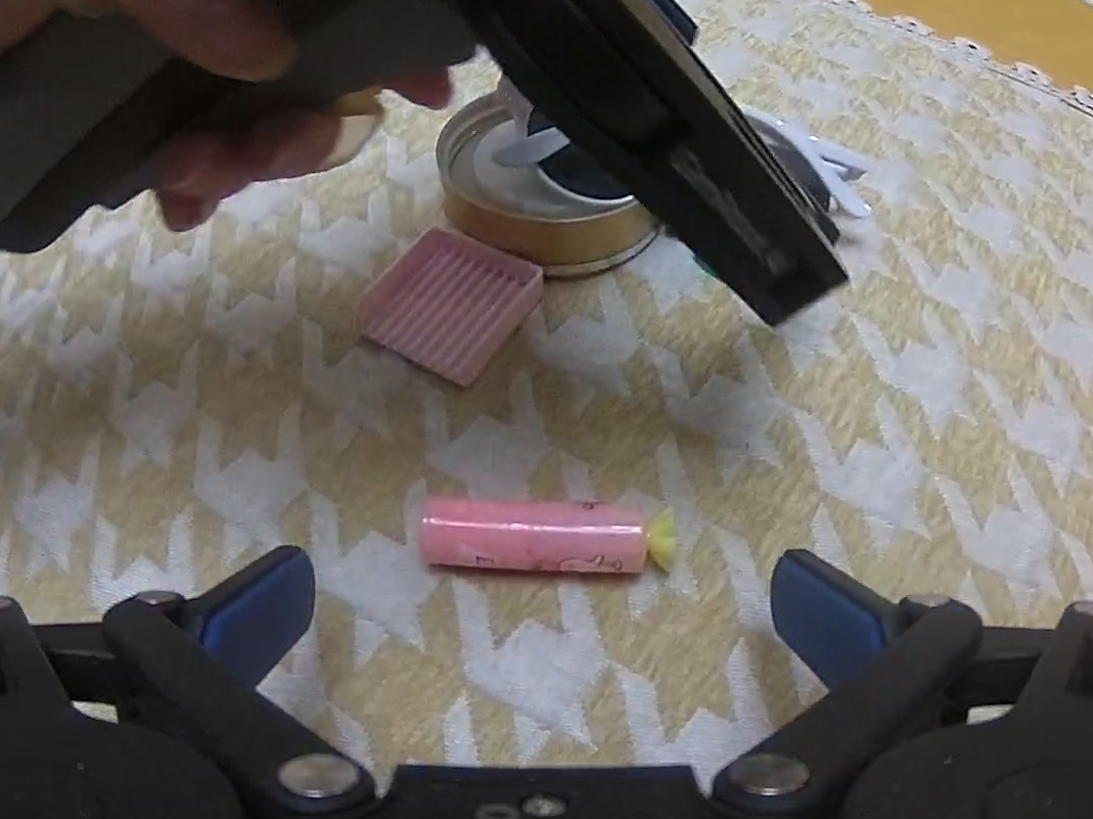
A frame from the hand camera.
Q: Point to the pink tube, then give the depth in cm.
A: (533, 546), 17.3 cm
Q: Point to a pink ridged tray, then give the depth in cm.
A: (453, 304), 22.3 cm
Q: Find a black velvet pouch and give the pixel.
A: No black velvet pouch in this image.
